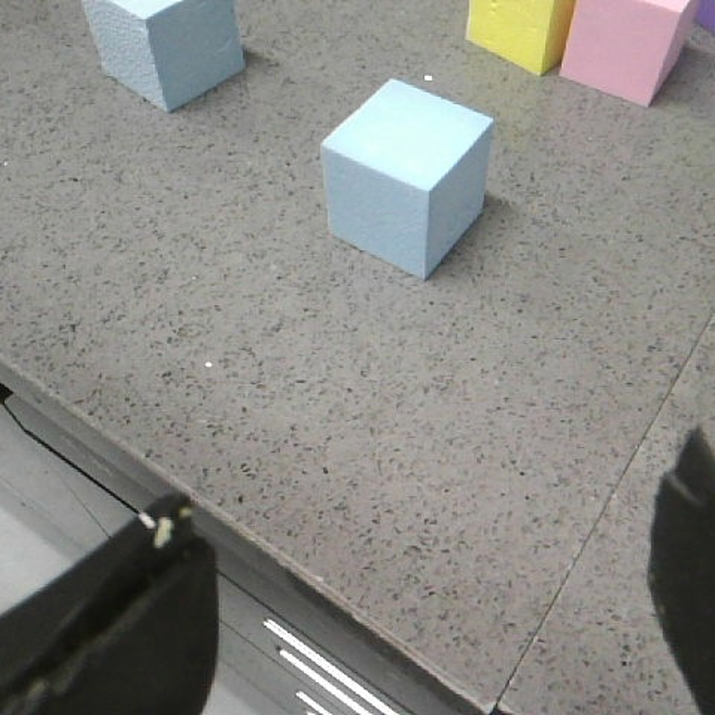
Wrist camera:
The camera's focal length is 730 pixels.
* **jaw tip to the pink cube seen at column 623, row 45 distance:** 40 cm
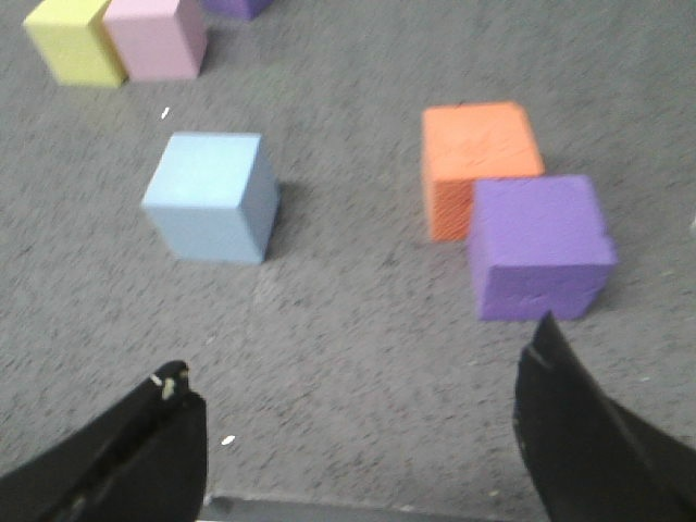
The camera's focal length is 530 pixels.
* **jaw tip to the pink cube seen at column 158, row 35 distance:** 42 cm
